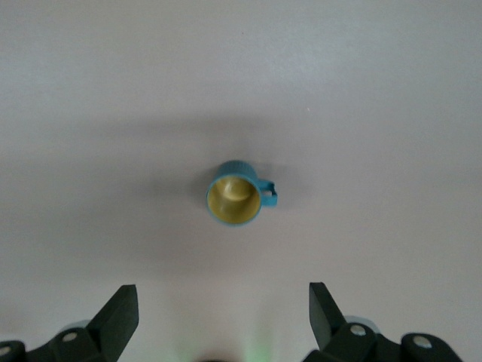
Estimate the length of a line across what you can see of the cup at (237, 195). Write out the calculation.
Actual size: about 8.8 cm
Opposite edges: (214, 177), (258, 211)
Apparent size = sqrt((258 - 214)^2 + (211 - 177)^2) = 56 px
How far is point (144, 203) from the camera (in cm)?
53.5
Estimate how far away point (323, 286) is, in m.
0.141
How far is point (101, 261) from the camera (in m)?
0.578
